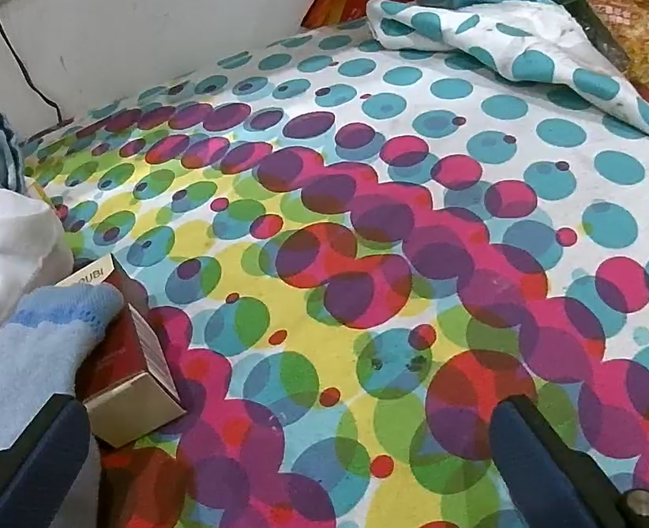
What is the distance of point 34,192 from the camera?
22.9 cm

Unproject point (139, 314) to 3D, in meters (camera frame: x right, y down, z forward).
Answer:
(-0.063, 0.018, 0.158)

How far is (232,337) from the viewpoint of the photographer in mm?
168

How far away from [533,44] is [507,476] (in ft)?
0.705

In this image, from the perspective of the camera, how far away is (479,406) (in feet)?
0.434

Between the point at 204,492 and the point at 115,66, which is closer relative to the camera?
the point at 204,492

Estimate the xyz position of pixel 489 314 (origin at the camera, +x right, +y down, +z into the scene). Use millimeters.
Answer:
(54, 16, 152)

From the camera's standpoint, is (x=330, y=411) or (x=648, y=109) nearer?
(x=330, y=411)

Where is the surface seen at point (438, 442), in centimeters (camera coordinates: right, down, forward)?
(3.2, 5.0, 12.8)

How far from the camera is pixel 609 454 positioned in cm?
11.2

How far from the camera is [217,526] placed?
12.2cm

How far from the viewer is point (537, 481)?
3.33 inches

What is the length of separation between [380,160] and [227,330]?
0.104 metres

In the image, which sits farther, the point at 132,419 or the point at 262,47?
the point at 262,47

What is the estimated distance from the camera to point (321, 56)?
31.1 cm

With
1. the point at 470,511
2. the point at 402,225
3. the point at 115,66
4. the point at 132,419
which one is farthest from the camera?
the point at 115,66

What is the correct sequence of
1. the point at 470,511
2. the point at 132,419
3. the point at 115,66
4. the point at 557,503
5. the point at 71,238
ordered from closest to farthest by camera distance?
the point at 557,503, the point at 470,511, the point at 132,419, the point at 71,238, the point at 115,66

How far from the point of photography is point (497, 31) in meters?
0.234

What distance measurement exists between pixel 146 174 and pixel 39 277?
95 mm

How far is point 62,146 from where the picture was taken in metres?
0.311

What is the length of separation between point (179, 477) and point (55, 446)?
5.9cm

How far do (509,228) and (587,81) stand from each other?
0.332 feet

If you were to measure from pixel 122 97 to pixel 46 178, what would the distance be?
97 mm
